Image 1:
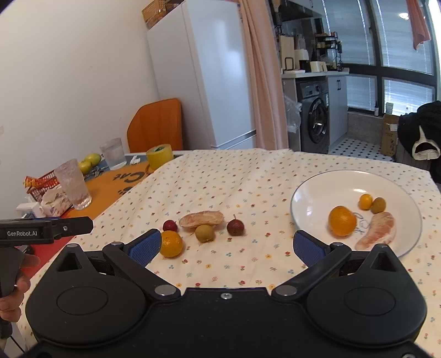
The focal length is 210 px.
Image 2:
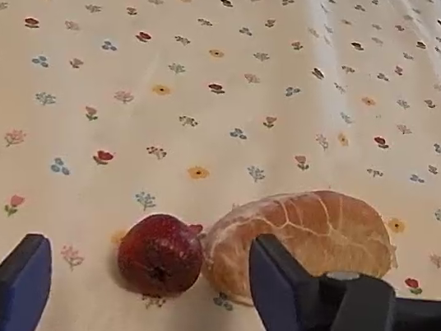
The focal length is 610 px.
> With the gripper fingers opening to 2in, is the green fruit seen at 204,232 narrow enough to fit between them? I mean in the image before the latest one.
Yep
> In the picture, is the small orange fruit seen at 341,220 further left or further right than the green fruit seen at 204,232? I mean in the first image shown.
right
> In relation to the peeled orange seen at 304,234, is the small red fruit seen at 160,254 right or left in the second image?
left
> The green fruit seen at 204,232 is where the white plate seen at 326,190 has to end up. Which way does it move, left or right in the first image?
left
